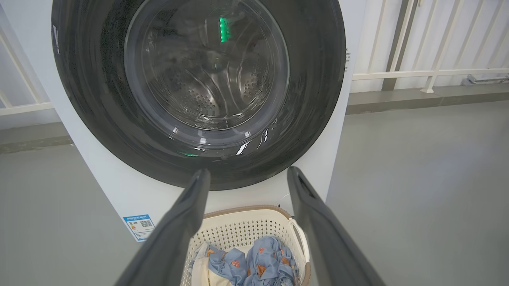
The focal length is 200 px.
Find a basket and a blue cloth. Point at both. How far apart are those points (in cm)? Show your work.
Basket: at (234, 227), depth ≈ 52.3 cm
Blue cloth: at (227, 263), depth ≈ 46.0 cm
Difference in the image plane ≈ 6.0 cm
Depth difference = 52.3 - 46.0 = 6.3 cm
Straight-line distance = √(difference in the image plane² + depth difference²) = √(6.0² + 6.3²) = 8.7 cm
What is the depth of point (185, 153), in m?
0.411
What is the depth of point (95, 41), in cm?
29.3
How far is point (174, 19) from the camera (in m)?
0.328
